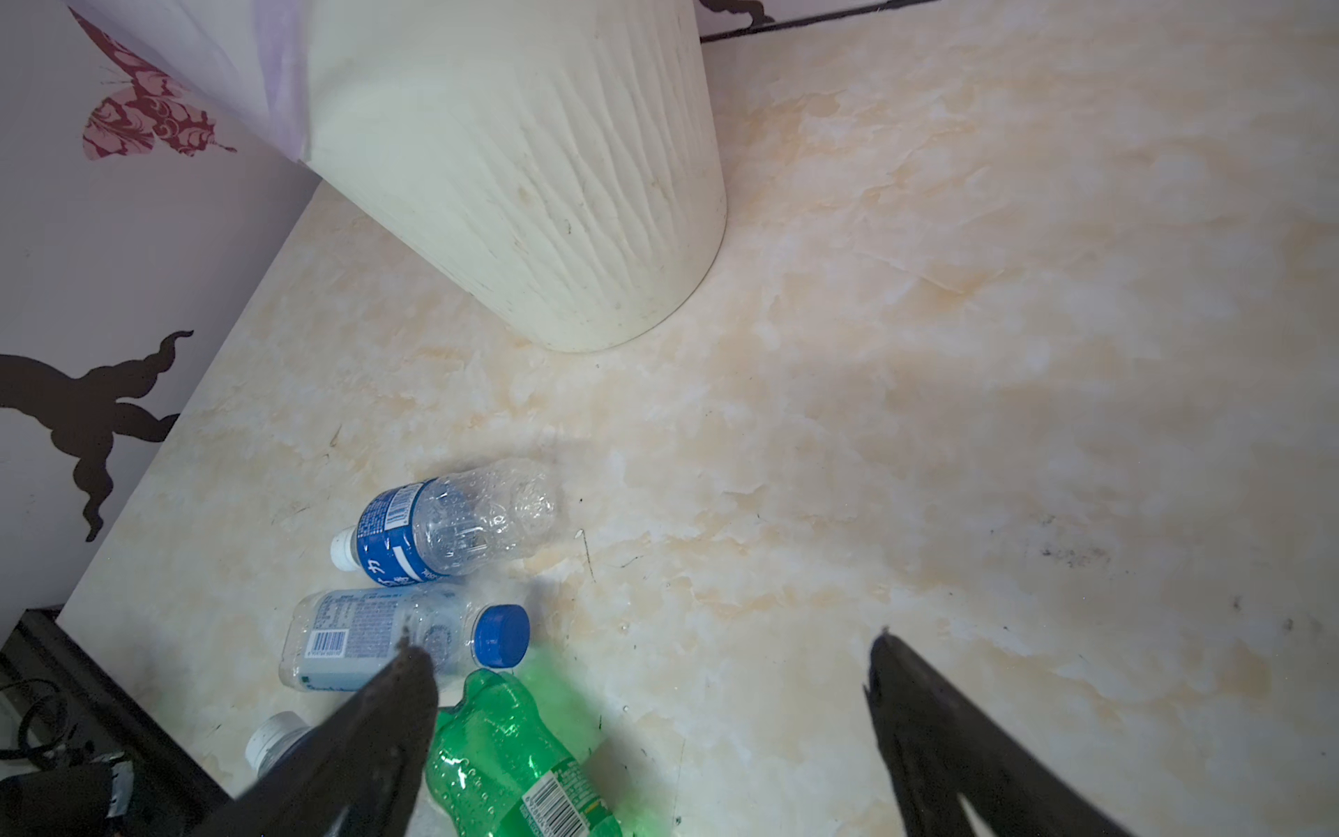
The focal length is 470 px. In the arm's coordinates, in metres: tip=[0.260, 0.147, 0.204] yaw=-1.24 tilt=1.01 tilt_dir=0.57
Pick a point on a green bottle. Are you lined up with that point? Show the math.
Green bottle: at (506, 760)
Where the gripper would land, going straight down: (771, 668)
Error right in the picture ≈ -0.129 m
Error up in the picture ≈ -0.037 m
Picture right, in the arm's axes = (cos(yaw), sin(yaw)) = (cos(-1.24), sin(-1.24)) = (0.325, -0.946)
Picture up, in the arm's axes = (-sin(yaw), cos(yaw)) = (0.946, 0.325)
Move = error right · picture right + error up · picture up = -0.129 · (0.325, -0.946) + (-0.037) · (0.946, 0.325) = (-0.077, 0.110) m
Goal = tip + move = (0.260, 0.147) + (-0.077, 0.110) = (0.183, 0.257) m
Length of the move = √((-0.077)² + 0.110²) = 0.134 m
Lined up (within 0.02 m)? 0.134 ≥ 0.02, so no
